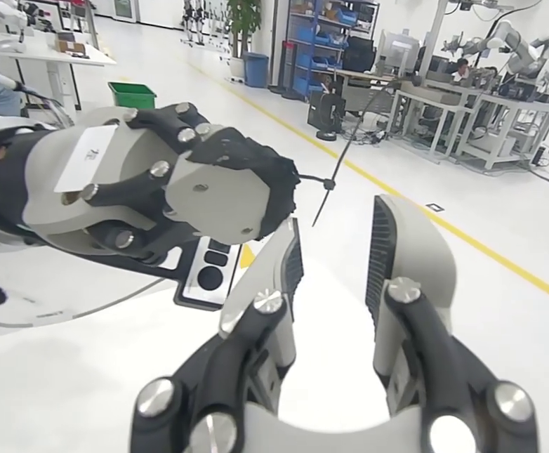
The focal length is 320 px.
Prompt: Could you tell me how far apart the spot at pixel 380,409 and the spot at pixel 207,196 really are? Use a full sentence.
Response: Going straight from the spot at pixel 380,409 to the spot at pixel 207,196 covers 37.4 centimetres.

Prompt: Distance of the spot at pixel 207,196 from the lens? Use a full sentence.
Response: The estimated depth of the spot at pixel 207,196 from the camera is 13.8 centimetres.

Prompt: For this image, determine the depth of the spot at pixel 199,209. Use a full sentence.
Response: From where the picture was taken, the spot at pixel 199,209 is about 14.4 centimetres away.

